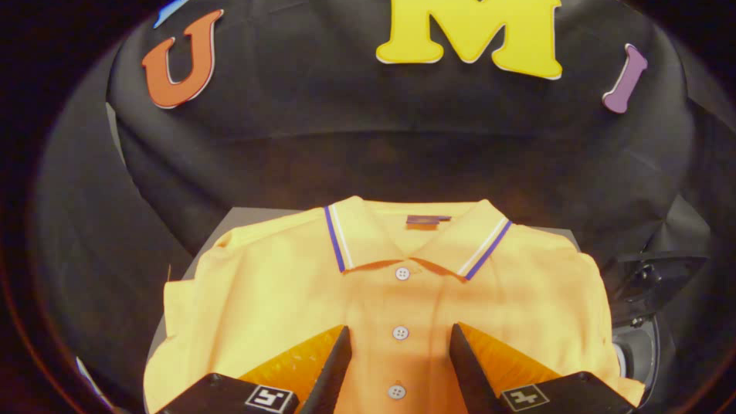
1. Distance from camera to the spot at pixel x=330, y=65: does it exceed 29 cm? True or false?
True.
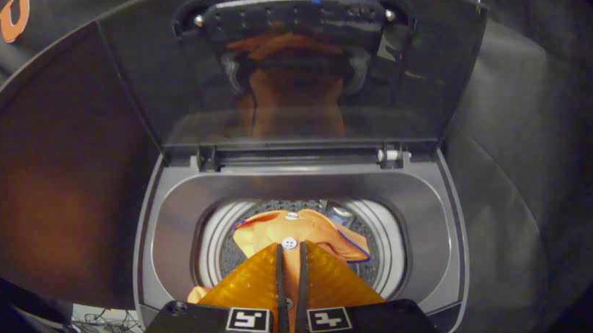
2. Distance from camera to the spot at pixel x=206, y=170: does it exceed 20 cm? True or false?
True.
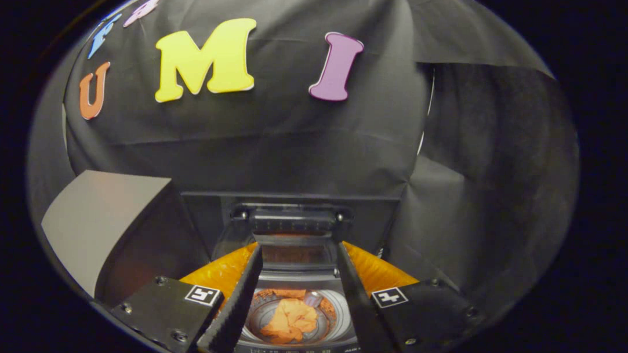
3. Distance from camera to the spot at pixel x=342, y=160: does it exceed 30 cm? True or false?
True.
